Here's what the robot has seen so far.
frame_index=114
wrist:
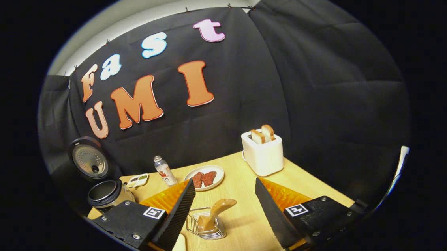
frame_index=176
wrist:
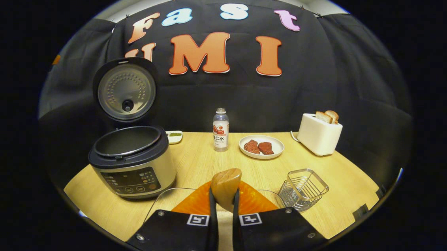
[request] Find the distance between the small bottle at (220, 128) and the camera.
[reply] Looks like 493mm.
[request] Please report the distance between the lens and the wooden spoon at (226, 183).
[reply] I'd estimate 102mm.
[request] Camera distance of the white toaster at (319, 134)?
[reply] Approximately 411mm.
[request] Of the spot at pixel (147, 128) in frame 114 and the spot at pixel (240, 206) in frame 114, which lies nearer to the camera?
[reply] I'd say the spot at pixel (240, 206) in frame 114.
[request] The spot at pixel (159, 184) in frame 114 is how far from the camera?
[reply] Close to 553mm.
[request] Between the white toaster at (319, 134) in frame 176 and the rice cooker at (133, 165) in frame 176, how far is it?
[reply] Roughly 619mm.
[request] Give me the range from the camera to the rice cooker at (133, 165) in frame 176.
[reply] Maybe 186mm.
